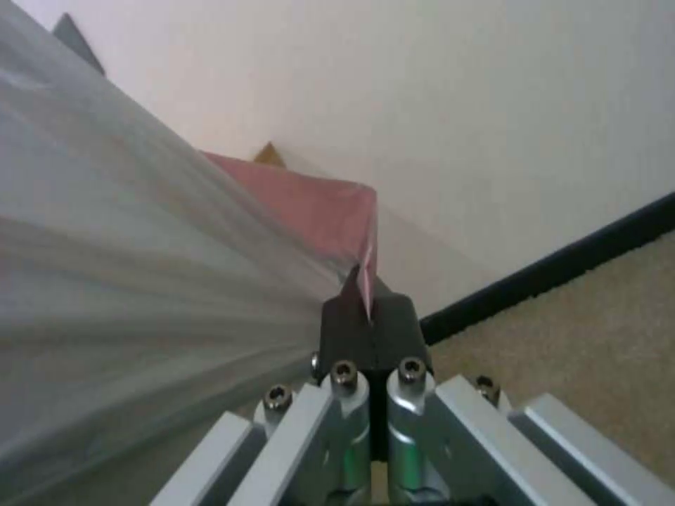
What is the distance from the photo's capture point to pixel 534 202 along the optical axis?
23.69 inches

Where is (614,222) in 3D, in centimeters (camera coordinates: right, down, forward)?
(48.5, -4.5, 59.3)

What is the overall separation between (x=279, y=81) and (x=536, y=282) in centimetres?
55.0

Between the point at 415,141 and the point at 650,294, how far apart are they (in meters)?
0.407

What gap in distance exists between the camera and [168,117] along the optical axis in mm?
635

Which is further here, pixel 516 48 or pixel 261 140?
pixel 261 140

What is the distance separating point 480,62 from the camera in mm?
535

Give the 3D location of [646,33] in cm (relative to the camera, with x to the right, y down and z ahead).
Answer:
(44.9, -24.4, 49.3)

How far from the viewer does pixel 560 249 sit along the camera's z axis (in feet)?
2.049

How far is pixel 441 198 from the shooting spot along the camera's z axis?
62.2 cm

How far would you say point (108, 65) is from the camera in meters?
0.616

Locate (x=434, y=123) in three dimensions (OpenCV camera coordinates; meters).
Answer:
(0.162, -0.169, 0.578)

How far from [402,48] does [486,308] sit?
0.404 metres

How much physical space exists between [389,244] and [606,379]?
0.370 meters

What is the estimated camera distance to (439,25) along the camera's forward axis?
525 mm

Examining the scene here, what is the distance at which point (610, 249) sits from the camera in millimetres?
602

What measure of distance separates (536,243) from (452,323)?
0.195m

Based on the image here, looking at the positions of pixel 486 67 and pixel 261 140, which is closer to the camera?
pixel 486 67

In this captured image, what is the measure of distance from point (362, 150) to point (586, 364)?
0.437m

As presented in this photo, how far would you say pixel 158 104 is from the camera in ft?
2.064
